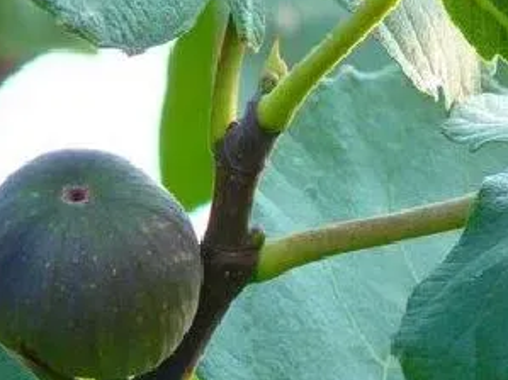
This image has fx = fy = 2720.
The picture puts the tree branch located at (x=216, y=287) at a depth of 559 millimeters.
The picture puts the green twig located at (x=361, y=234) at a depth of 555 millimeters.
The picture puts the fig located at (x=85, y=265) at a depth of 534 millimeters.
